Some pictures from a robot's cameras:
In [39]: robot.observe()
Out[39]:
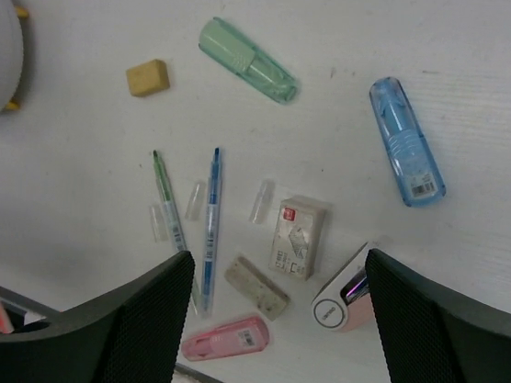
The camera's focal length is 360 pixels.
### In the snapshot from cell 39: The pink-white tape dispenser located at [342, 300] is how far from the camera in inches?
about 9.5 inches

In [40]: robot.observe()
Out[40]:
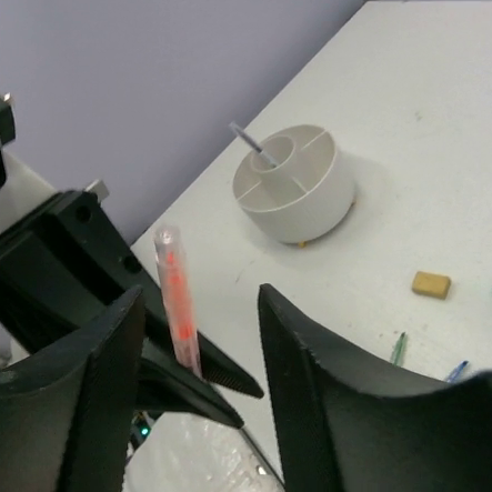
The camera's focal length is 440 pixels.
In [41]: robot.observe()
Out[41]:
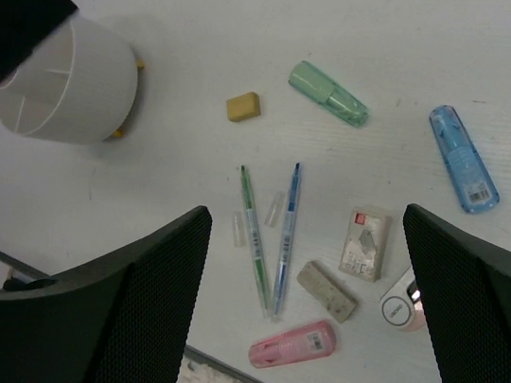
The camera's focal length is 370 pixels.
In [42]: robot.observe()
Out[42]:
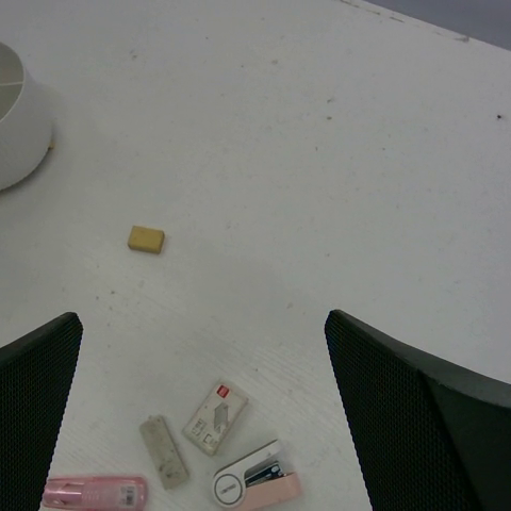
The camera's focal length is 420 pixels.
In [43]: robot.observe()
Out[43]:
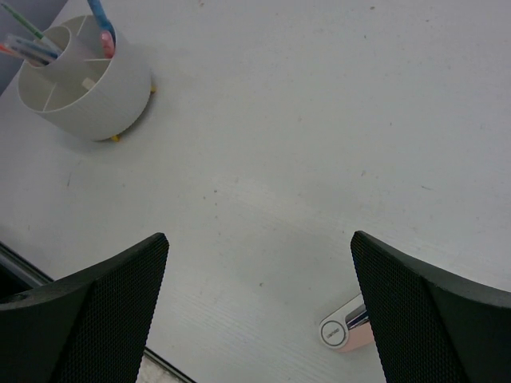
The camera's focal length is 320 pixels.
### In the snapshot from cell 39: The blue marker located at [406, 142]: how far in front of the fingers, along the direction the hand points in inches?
about 3.7 inches

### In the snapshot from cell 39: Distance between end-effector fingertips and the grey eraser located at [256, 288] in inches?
about 5.5 inches

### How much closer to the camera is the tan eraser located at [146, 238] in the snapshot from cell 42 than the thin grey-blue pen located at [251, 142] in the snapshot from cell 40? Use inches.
6.0 inches

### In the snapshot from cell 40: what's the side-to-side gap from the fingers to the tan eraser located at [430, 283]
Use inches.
9.3 inches right

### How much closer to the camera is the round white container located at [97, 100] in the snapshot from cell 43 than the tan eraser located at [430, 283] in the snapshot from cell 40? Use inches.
3.2 inches

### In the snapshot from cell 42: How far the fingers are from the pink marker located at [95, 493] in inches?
about 10.2 inches

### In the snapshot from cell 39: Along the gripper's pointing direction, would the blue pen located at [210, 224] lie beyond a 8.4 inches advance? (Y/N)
N

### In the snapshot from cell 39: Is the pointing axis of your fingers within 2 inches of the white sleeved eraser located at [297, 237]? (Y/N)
N

